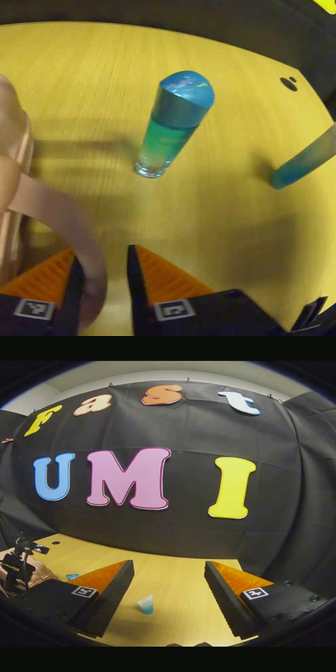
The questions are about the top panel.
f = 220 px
Determine whether the worktop at x=95, y=79 is located at a distance greater than 30 in from the camera. (yes/no)
No

Give me the depth of the spot at x=59, y=214.
4.3 in

Find the depth of the spot at x=130, y=217.
9.3 in

